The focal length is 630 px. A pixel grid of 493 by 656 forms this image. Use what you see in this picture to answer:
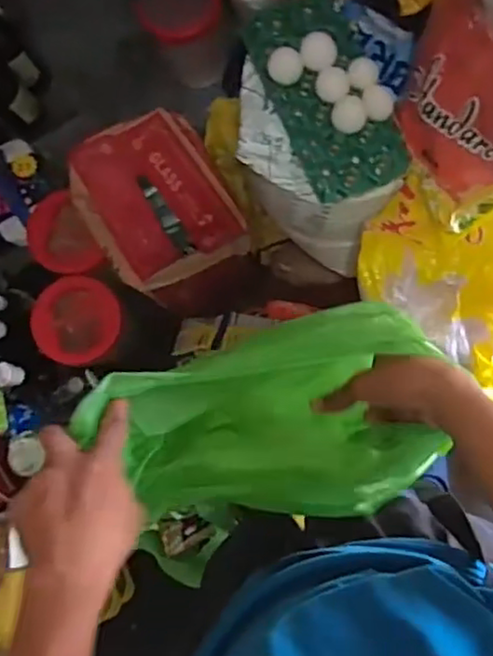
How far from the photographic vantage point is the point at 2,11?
1.392 metres

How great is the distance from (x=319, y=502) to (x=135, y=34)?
1266 mm

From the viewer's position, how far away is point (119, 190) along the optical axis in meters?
1.105

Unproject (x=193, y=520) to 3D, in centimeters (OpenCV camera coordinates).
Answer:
(-9.3, 34.6, 116.9)

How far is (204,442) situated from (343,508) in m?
0.160

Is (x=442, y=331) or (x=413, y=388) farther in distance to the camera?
(x=442, y=331)

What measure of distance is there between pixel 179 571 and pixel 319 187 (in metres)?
0.707

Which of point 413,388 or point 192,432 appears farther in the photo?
point 192,432

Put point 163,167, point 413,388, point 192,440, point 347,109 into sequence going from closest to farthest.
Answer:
point 413,388, point 192,440, point 347,109, point 163,167

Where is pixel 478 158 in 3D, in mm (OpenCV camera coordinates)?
(312, -228, 819)

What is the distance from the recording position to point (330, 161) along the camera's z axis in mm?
861

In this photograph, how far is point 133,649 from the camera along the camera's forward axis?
1335 mm

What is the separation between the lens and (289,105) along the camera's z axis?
0.866 meters

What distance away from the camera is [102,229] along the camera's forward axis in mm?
1090

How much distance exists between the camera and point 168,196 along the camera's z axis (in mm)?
1106

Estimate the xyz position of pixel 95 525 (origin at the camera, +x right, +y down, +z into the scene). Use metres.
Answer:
(-0.099, 0.131, 0.438)

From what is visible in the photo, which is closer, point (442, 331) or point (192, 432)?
point (192, 432)

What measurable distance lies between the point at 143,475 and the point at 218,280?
0.700 metres

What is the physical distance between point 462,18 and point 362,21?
244 millimetres

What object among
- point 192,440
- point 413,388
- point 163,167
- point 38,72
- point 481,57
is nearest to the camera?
point 413,388

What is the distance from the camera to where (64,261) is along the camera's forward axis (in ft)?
4.013

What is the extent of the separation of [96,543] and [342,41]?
2.482 feet

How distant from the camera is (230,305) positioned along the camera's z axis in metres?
1.255
